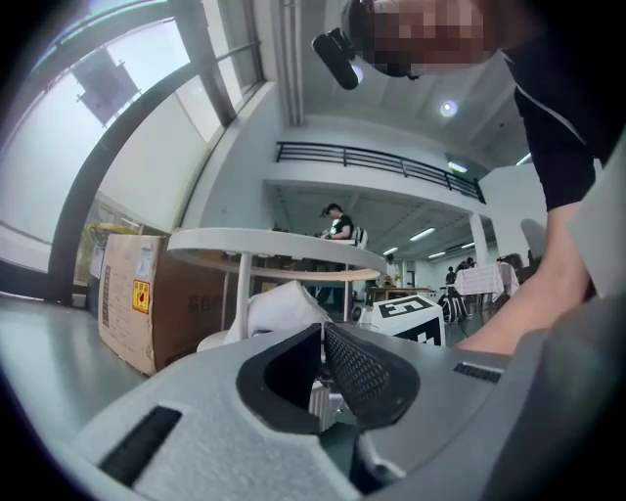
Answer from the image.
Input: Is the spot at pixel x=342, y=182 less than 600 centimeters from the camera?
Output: Yes.
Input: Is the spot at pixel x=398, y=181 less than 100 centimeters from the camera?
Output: No.
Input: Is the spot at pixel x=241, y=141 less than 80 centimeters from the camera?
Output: No.
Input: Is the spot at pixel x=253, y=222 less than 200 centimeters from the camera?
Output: No.
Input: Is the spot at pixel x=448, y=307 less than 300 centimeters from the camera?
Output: Yes.
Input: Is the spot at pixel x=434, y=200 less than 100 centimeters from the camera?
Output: No.
